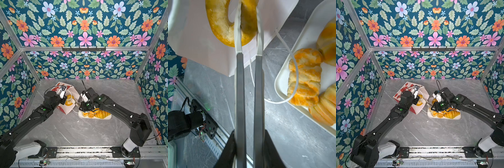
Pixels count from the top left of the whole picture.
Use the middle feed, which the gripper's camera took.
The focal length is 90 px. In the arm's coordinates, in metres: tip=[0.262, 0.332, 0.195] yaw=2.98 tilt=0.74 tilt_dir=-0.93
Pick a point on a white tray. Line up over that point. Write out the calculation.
White tray: at (279, 81)
Spot straight below the gripper: (286, 102)
Error right in the image ≈ -0.014 m
Error up in the image ≈ 0.052 m
Image right, in the arm's axes = (cos(yaw), sin(yaw)) = (cos(2.98), sin(2.98)) = (-0.987, 0.161)
Image up, in the arm's axes = (-sin(yaw), cos(yaw)) = (-0.161, -0.987)
Move = error right * image right + error up * image up = -0.014 * (-0.987, 0.161) + 0.052 * (-0.161, -0.987) = (0.005, -0.054) m
Goal = tip + move = (0.262, 0.332) + (0.005, -0.054) = (0.267, 0.278) m
Length of the move = sqrt(0.005^2 + (-0.054)^2) = 0.054 m
Lined up already (within 0.02 m)? 0.054 >= 0.02, so no
